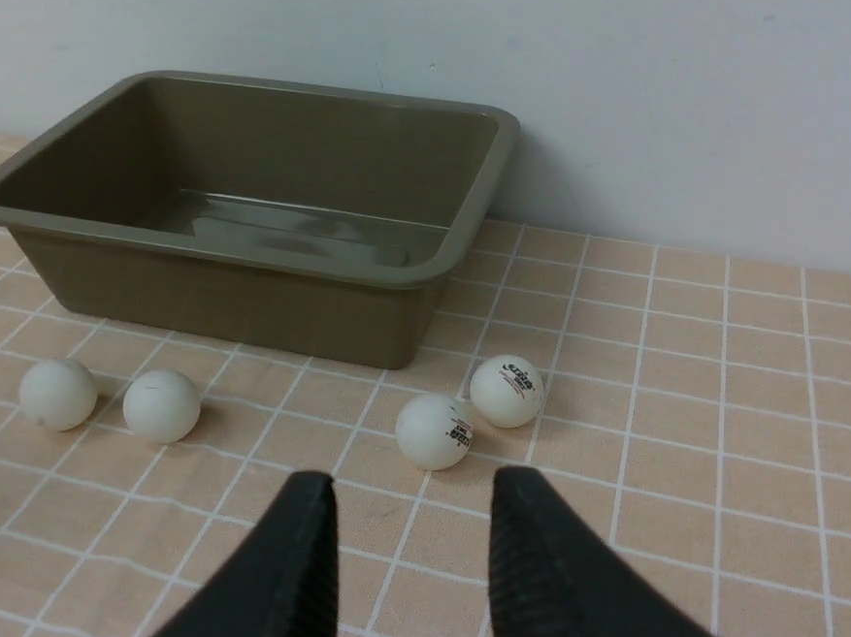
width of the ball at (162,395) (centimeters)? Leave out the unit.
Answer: 4
